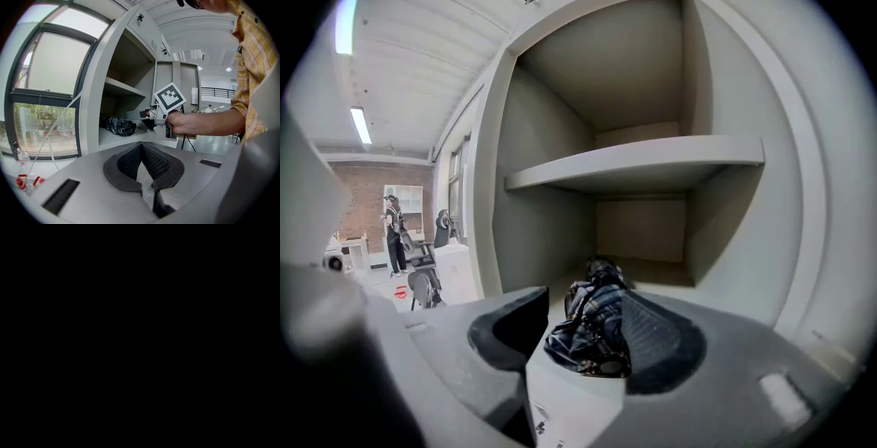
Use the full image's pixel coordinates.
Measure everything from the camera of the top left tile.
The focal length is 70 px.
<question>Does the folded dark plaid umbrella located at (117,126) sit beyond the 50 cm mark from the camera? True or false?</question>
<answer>false</answer>
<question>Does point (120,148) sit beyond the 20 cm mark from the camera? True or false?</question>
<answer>false</answer>
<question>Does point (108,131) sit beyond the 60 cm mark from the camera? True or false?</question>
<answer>false</answer>
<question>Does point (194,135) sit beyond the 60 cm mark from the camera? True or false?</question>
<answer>false</answer>
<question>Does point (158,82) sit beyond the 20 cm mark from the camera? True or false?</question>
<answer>true</answer>
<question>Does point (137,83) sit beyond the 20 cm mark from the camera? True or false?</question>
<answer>true</answer>
